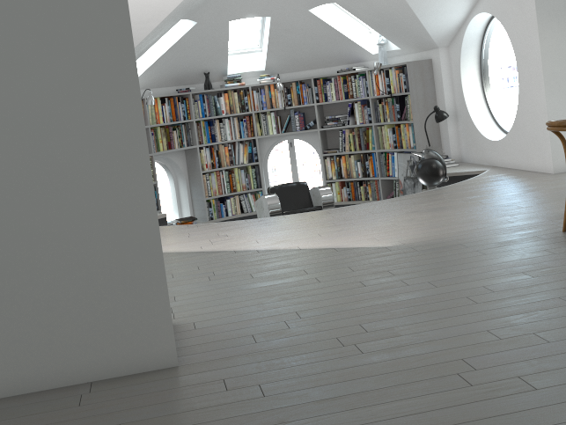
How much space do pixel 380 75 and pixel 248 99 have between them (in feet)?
6.67

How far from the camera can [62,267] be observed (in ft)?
10.6

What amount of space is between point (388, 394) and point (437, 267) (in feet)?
6.05

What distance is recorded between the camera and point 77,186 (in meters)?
3.22

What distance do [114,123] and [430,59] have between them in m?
7.51

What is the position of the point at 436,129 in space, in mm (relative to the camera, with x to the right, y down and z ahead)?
(2003, -1084, 10178)

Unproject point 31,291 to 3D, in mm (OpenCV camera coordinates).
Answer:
(-1037, 324, 3235)

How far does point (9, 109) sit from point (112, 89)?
1.38 feet

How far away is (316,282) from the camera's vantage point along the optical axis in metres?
4.56

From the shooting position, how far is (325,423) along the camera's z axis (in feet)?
8.58

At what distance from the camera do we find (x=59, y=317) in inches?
129

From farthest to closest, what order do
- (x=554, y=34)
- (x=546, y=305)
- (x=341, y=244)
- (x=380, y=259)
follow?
(x=554, y=34), (x=341, y=244), (x=380, y=259), (x=546, y=305)

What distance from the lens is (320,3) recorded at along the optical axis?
32.8 ft

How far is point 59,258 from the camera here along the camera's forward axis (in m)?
3.24

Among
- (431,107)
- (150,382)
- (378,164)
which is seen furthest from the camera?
(378,164)

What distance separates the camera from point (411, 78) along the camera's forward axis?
1003 centimetres

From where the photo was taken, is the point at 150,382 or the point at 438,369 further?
the point at 150,382

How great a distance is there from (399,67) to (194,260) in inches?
227

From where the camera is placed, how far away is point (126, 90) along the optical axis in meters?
3.21

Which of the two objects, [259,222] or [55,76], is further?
[259,222]

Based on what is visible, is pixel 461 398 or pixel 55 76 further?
pixel 55 76

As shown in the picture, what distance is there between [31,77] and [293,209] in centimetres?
675

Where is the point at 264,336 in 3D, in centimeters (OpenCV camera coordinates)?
(-9, 57, 364)
